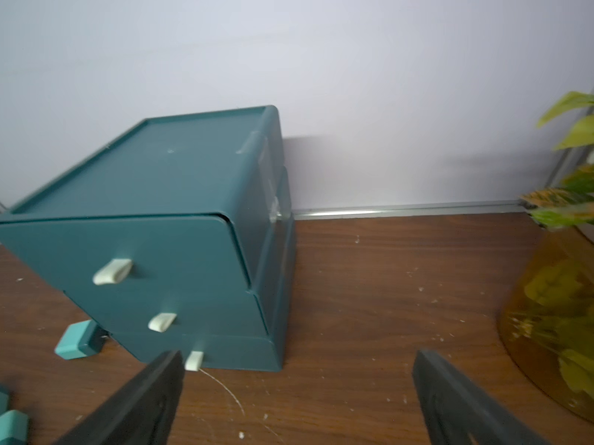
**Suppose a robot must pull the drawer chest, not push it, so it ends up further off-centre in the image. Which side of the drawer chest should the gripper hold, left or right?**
left

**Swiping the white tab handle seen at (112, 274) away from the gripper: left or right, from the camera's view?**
left

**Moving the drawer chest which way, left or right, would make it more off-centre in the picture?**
left

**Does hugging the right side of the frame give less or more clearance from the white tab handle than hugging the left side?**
more

